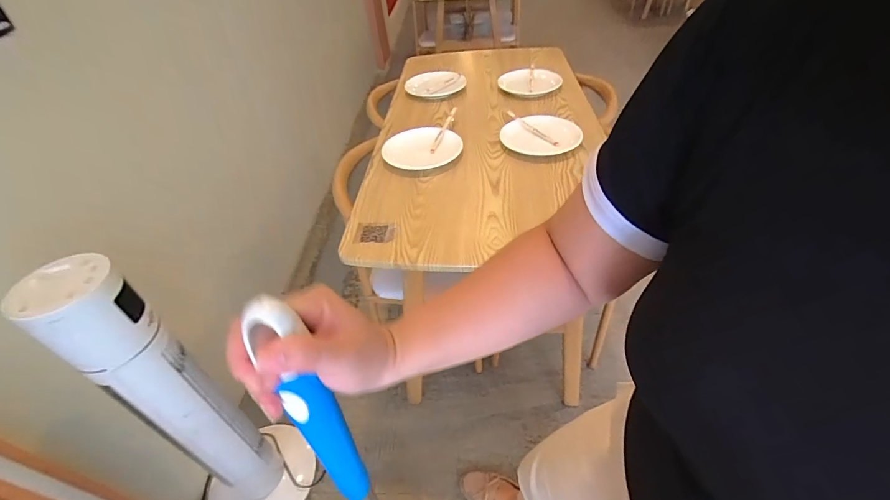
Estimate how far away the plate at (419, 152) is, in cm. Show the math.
Endpoints: (381, 149), (462, 149)
Physical size: about 20.0 cm
Size in pixels = 462 - 381 = 81 px
Focal length: about 390 px
Distance = focal length * physical size / size in pixels = 390 * 20.0 / 81 = 96.3 cm
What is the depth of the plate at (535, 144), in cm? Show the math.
Endpoints: (499, 135), (583, 135)
Physical size: about 20.7 cm
Size in pixels = 583 - 499 = 84 px
Distance = focal length * physical size / size in pixels = 390 * 20.7 / 84 = 96.1 cm
